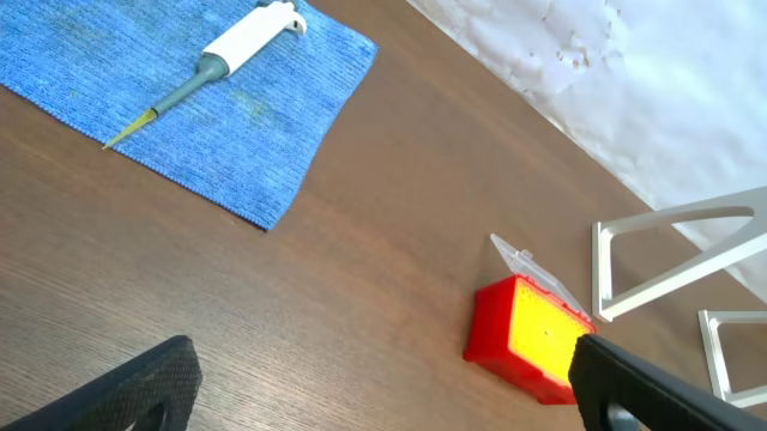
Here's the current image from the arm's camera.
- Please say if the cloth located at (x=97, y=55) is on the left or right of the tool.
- Left
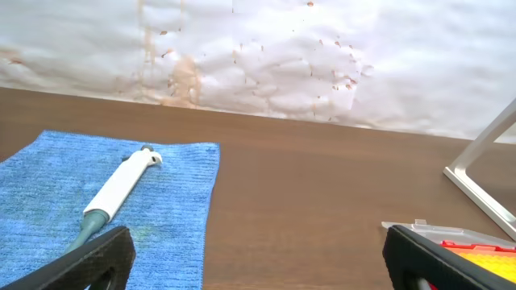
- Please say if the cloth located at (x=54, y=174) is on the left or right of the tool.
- Left
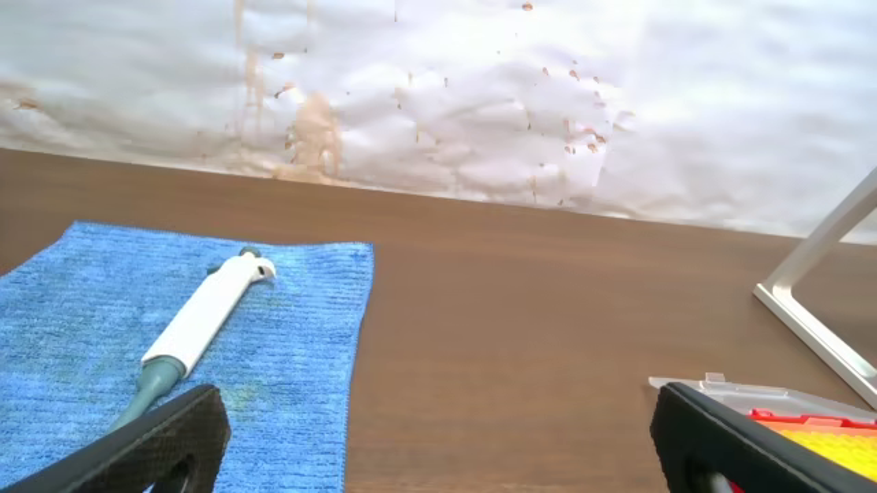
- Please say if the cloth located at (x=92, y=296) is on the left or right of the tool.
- Left
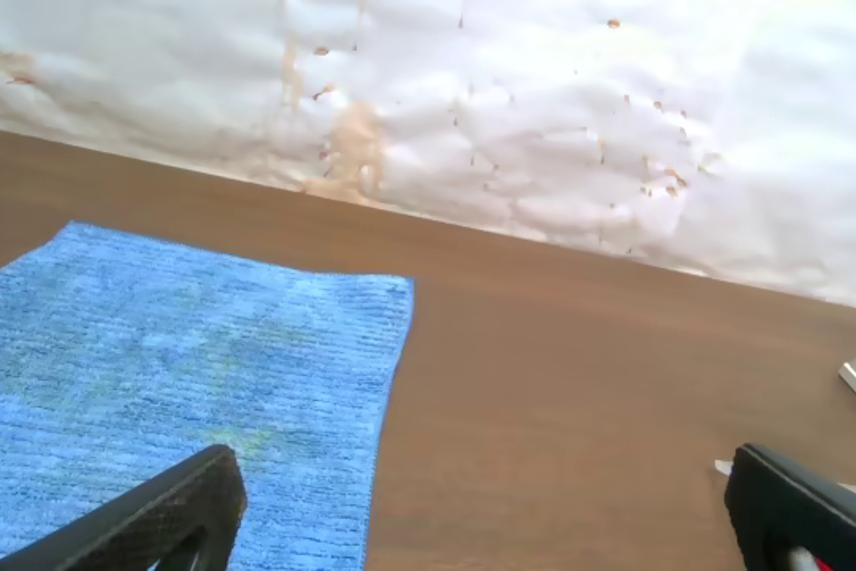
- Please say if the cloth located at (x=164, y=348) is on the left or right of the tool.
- Left
